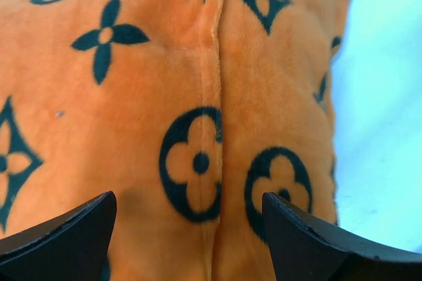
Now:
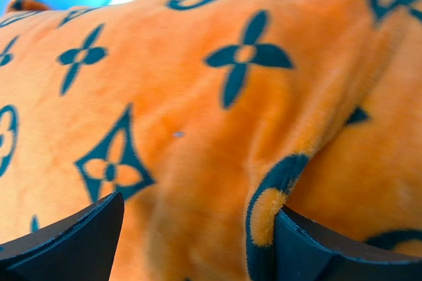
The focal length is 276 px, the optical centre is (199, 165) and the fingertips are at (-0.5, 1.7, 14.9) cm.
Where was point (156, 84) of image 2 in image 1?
[31, 74]
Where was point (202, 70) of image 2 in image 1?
[72, 54]
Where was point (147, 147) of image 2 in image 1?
[33, 132]
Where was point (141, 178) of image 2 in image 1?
[32, 161]
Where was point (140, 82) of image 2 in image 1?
[15, 75]
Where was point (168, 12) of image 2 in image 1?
[31, 7]
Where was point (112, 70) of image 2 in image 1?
out of view
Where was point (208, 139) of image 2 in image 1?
[89, 112]
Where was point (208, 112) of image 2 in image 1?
[84, 89]
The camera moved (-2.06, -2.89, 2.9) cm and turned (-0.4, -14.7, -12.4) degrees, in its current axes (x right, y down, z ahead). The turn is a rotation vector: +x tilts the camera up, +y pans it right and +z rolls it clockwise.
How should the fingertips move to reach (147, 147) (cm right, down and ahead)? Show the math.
Same point in image 1: (33, 132)
Lens distortion: small
Corrected for the turn = (33, 132) rotated by (0.4, 14.7, 12.4) degrees = (127, 109)
Parallax in y = 109 - 147 = -38 px
Pixels from centre = 109 - 165 = -56 px
Depth = (focal length * move down - pixels from centre * move ahead) / parallax = (276 * (-2.89) - (-56) * 2.9) / (-38) = (-797.64 - (-162.4)) / (-38) = -635.24 / (-38) = 16.7 cm
Right of the camera = (x - centre x) * depth / focal length = (147 - 199) * 16.7 / 276 = -3.1 cm
Down from the camera = (y - centre y) * depth / focal length = (147 - 165) * 16.7 / 276 = -1.1 cm
Offset = (right, down, depth) - fingertips = (-3.1, -1.1, 16.7) - (-0.5, 1.7, 14.9) = (-2.6, -2.8, 1.8) cm
Is that point where the fingertips would close? no
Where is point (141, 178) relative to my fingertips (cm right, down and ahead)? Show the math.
Same point in image 1: (32, 161)
Lens distortion: small
Corrected for the turn = (32, 161) rotated by (0.4, 14.7, 12.4) degrees = (121, 135)
Parallax in y = 135 - 178 = -43 px
Pixels from centre = 135 - 165 = -30 px
Depth = (focal length * move down - pixels from centre * move ahead) / parallax = (276 * (-2.89) - (-30) * 2.9) / (-43) = (-797.64 - (-87)) / (-43) = -710.64 / (-43) = 16.5 cm
Right of the camera = (x - centre x) * depth / focal length = (141 - 199) * 16.5 / 276 = -3.5 cm
Down from the camera = (y - centre y) * depth / focal length = (178 - 165) * 16.5 / 276 = 0.8 cm
Offset = (right, down, depth) - fingertips = (-3.5, 0.8, 16.5) - (-0.5, 1.7, 14.9) = (-3.0, -0.9, 1.6) cm
Is that point where the fingertips would close? no
